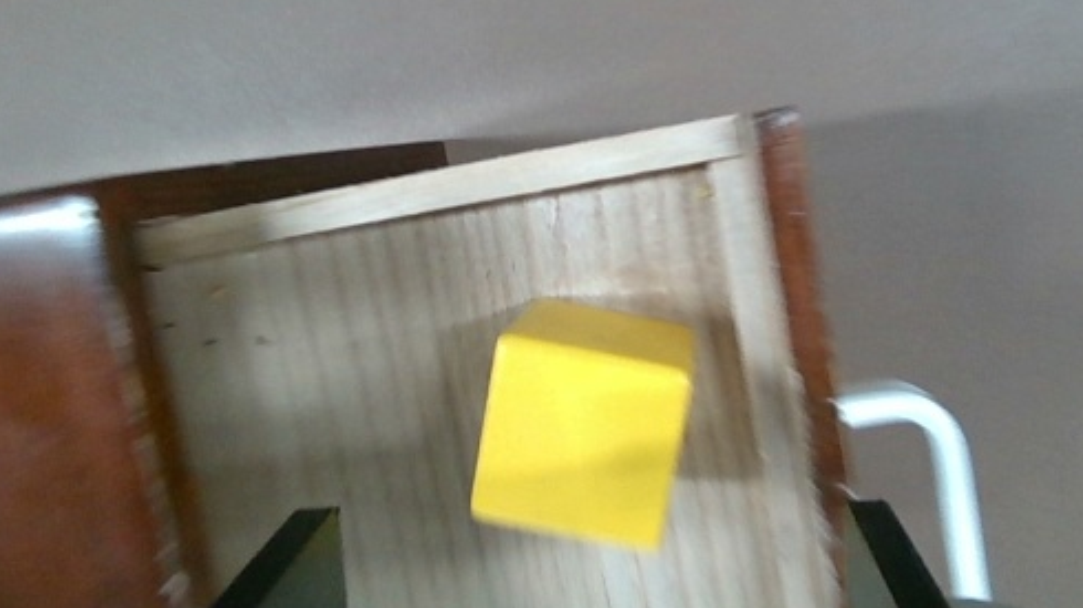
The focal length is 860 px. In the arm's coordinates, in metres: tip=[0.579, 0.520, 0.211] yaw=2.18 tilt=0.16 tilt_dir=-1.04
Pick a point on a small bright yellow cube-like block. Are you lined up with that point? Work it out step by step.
Small bright yellow cube-like block: pixel (591, 383)
Where the gripper would land: (622, 465)
Error right in the image ≈ -0.006 m
Error up in the image ≈ 0.019 m
Image right, in the arm's axes = (cos(yaw), sin(yaw)) = (cos(2.18), sin(2.18)) = (-0.572, 0.820)
Image up, in the arm's axes = (-sin(yaw), cos(yaw)) = (-0.820, -0.572)
Move = error right × image right + error up × image up = -0.006 × (-0.572, 0.820) + 0.019 × (-0.820, -0.572) = (-0.012, -0.016) m
New position = tip + move = (0.579, 0.520) + (-0.012, -0.016) = (0.567, 0.504) m
Distance to move = √((-0.012)² + (-0.016)²) = 0.02000 m
Lined up (within 0.02 m)? 0.02000 ≥ 0.02, so no
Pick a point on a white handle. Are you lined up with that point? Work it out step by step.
White handle: pixel (896, 403)
Where the gripper would land: (622, 465)
Error right in the image ≈ 0.065 m
Error up in the image ≈ 0.002 m
Image right, in the arm's axes = (cos(yaw), sin(yaw)) = (cos(2.18), sin(2.18)) = (-0.572, 0.820)
Image up, in the arm's axes = (-sin(yaw), cos(yaw)) = (-0.820, -0.572)
Move = error right × image right + error up × image up = 0.065 × (-0.572, 0.820) + 0.002 × (-0.820, -0.572) = (-0.039, 0.052) m
New position = tip + move = (0.579, 0.520) + (-0.039, 0.052) = (0.540, 0.572) m
Distance to move = √((-0.039)² + 0.052²) = 0.065 m
Lined up (within 0.02 m)? 0.065 ≥ 0.02, so no
